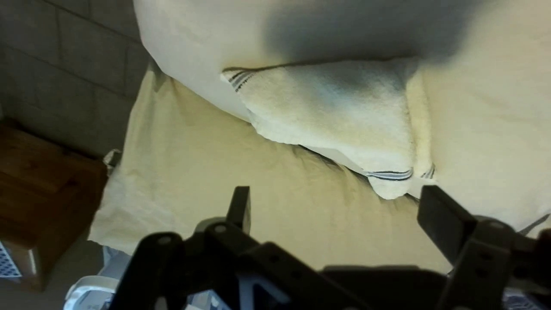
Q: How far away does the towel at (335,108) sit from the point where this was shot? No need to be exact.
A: 36 cm
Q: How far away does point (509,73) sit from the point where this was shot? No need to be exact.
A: 29 cm
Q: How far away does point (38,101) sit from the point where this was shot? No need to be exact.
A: 168 cm
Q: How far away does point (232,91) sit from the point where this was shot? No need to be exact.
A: 41 cm
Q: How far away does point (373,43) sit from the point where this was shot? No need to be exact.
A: 30 cm
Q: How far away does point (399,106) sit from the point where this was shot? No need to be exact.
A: 34 cm
